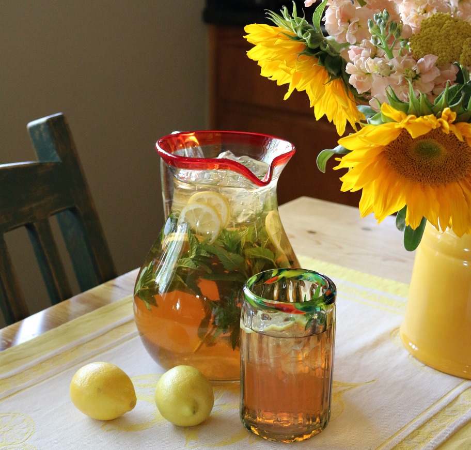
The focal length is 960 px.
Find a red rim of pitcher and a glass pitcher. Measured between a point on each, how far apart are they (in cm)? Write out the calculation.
Red rim of pitcher: at (220, 161), depth ~ 97.5 cm
Glass pitcher: at (210, 247), depth ~ 100.9 cm
Gap in the image plane ~ 8.9 cm
Depth gap = 100.9 - 97.5 = 3.4 cm
Distance = sqrt(gap in the image plane**2 + depth gap**2) = sqrt(8.9**2 + 3.4**2) = 9.5 cm
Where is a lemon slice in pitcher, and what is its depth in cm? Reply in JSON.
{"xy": [277, 232], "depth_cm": 105.3}
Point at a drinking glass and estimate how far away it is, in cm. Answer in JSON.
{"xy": [286, 354], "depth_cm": 94.2}
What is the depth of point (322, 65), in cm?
99.6
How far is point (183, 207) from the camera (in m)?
1.025
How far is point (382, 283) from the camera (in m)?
1.339
